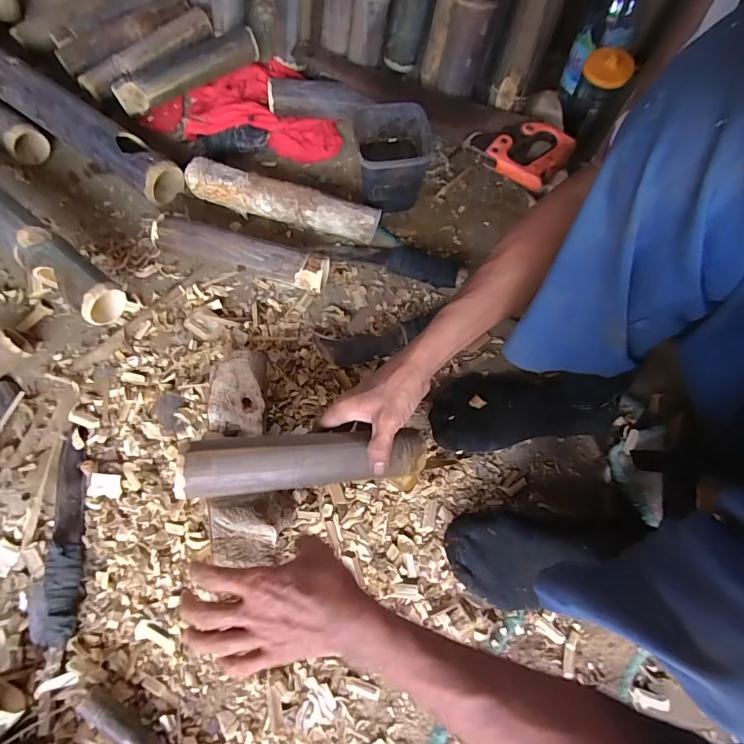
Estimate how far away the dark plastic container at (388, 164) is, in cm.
69.0
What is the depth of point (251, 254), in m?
0.625
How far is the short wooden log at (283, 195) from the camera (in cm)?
67.9
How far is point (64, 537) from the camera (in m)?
0.501
